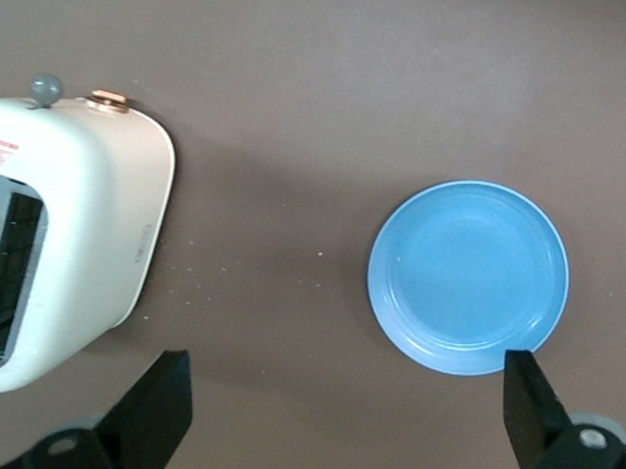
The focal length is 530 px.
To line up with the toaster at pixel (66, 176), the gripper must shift left.
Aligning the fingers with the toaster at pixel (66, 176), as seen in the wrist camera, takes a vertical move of 3.1 centimetres up.
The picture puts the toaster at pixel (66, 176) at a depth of 38.5 centimetres.
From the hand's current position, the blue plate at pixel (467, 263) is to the right.
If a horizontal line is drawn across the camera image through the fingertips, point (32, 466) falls below it.
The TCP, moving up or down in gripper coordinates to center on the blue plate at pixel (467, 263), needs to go 7.7 centimetres down.
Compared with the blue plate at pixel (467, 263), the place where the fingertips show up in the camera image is lower.
